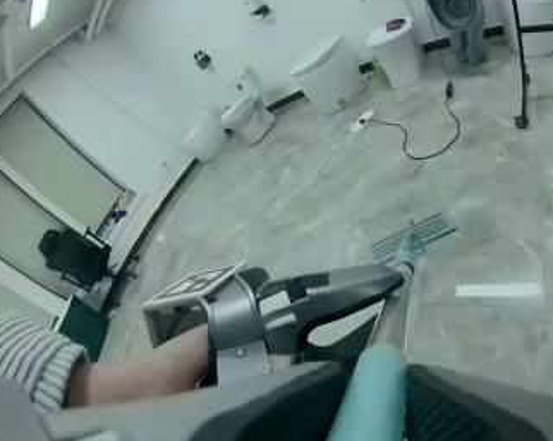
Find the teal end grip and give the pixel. (x=368, y=402)
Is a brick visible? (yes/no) No
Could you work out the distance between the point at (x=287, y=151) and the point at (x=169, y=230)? 1.72m
